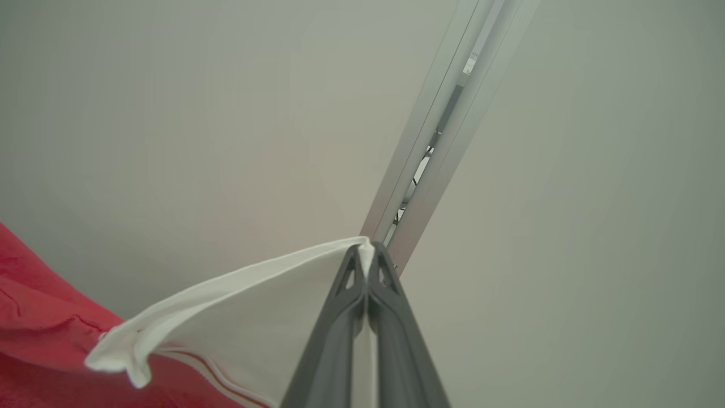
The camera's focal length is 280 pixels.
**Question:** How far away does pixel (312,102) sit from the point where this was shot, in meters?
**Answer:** The camera is 0.347 m from pixel (312,102).

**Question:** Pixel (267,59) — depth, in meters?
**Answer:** Looks like 0.349 m.

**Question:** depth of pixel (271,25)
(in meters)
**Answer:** Maybe 0.340 m.

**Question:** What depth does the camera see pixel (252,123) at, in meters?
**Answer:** About 0.375 m.

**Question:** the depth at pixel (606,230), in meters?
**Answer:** 0.296 m from the camera.

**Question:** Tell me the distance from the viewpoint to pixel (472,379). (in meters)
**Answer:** 0.370 m.

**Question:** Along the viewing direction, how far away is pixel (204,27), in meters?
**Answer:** It's roughly 0.358 m from the lens.

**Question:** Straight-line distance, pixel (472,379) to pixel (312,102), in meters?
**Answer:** Close to 0.417 m.

